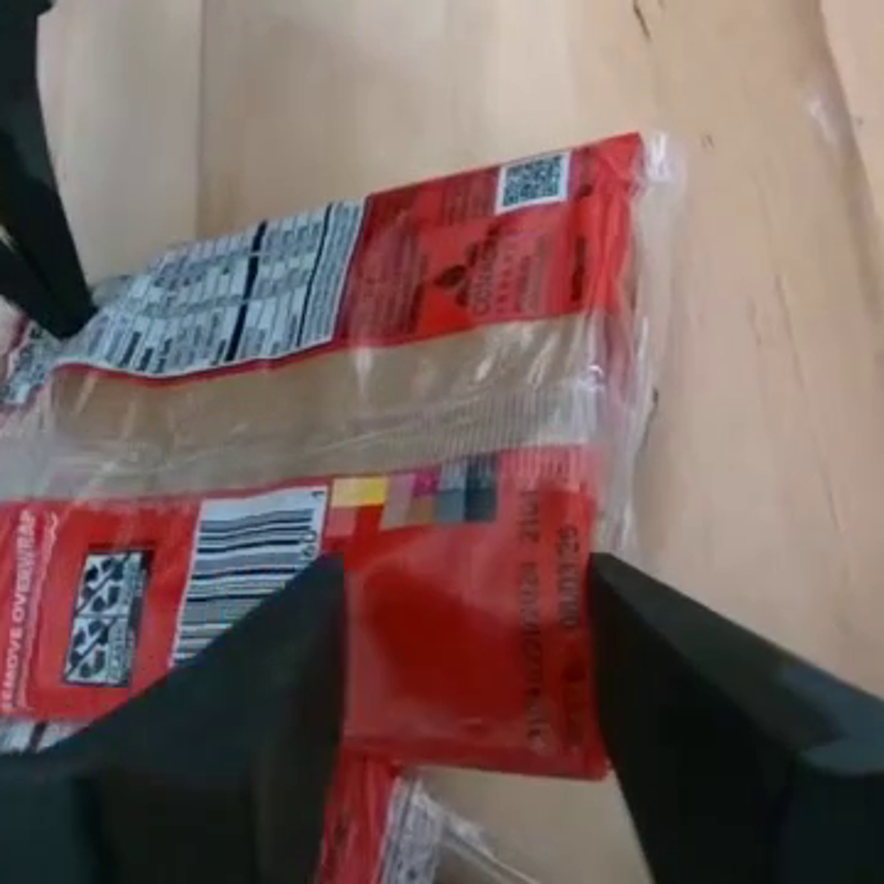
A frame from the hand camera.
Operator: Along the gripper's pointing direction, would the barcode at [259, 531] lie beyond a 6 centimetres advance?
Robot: no
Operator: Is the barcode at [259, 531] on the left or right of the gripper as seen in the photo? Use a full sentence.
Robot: To center on the barcode at [259, 531], the arm must translate left.
